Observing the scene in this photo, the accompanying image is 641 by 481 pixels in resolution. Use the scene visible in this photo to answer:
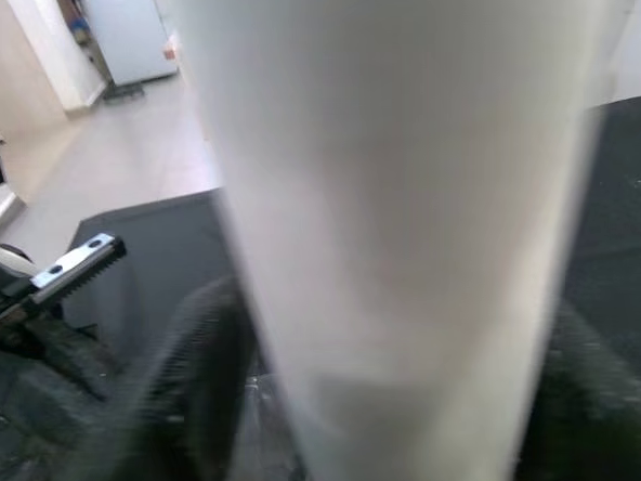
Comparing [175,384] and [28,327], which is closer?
[175,384]

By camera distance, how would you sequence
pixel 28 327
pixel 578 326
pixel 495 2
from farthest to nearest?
1. pixel 28 327
2. pixel 578 326
3. pixel 495 2

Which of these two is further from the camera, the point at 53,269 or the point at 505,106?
the point at 53,269

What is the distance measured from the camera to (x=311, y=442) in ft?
0.23

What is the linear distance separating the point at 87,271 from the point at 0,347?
0.140ft

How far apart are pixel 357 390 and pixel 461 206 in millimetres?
29

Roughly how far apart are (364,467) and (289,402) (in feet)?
0.05

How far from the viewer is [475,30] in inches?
1.89

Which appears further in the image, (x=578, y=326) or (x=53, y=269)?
(x=53, y=269)

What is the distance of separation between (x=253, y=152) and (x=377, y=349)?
3.2 centimetres

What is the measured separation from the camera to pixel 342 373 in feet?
0.20

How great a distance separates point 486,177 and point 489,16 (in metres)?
0.02

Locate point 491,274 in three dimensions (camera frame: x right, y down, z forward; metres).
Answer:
(0.025, 0.005, 0.063)

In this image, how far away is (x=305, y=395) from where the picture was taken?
0.07 m

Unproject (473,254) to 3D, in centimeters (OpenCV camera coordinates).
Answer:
(2.1, 0.2, 6.1)

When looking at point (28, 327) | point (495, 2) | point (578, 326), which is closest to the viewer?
point (495, 2)

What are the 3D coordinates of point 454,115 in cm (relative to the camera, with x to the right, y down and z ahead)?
(1.6, -1.5, 5.2)

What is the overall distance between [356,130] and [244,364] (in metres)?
0.04

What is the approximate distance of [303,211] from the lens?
61mm

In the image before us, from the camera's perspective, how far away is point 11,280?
0.581 ft

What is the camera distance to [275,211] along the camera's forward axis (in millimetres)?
63

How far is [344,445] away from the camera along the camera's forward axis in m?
0.06

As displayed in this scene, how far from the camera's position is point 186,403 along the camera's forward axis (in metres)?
0.06
